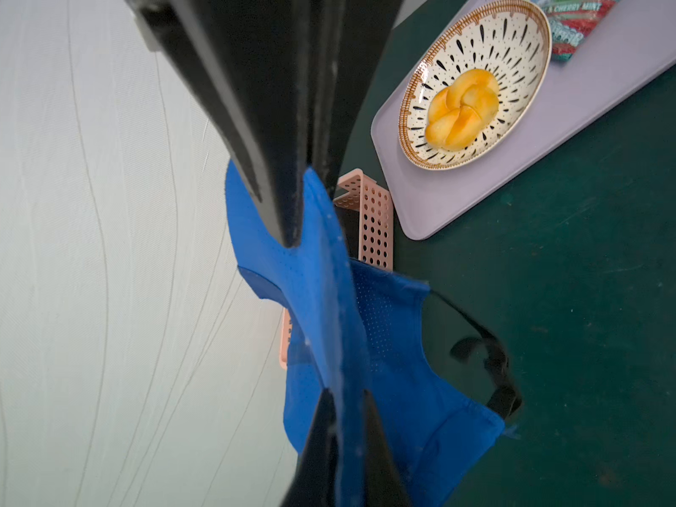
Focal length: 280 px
farthest of the surface at column 467, row 183 and the surface at column 363, row 433: the surface at column 467, row 183
depth at the surface at column 648, row 217: 9.0 inches
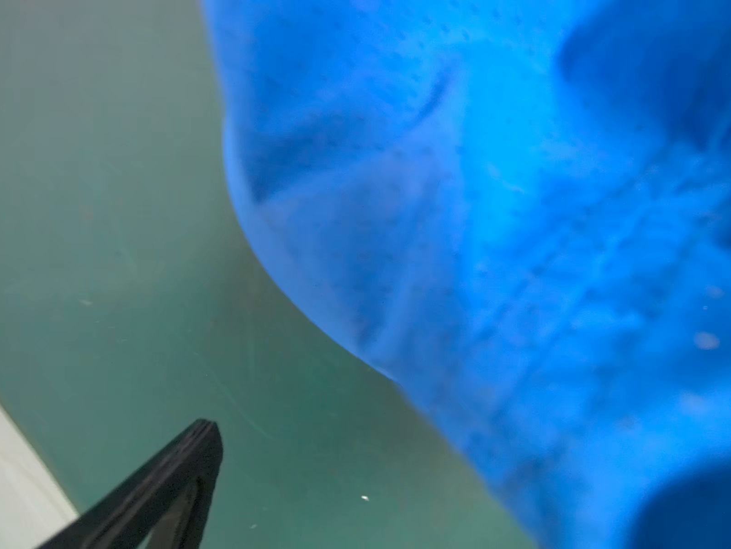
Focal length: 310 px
farthest of the surface at column 256, row 313 and the surface at column 35, row 42: the surface at column 35, row 42
depth at the surface at column 238, row 360: 7.1 inches
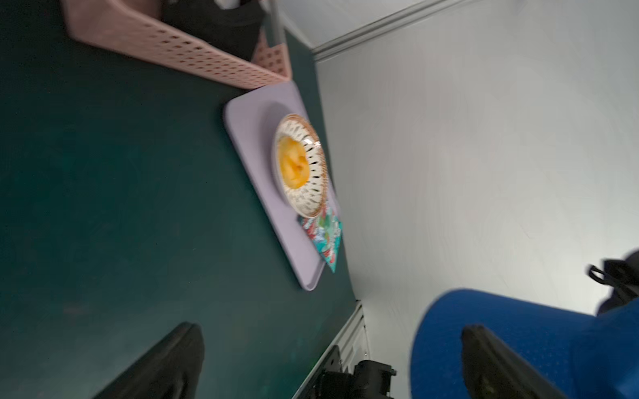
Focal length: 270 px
farthest of the surface at column 507, row 24 and the surface at column 70, row 10: the surface at column 507, row 24
depth at the surface at column 56, row 266: 9.4 inches
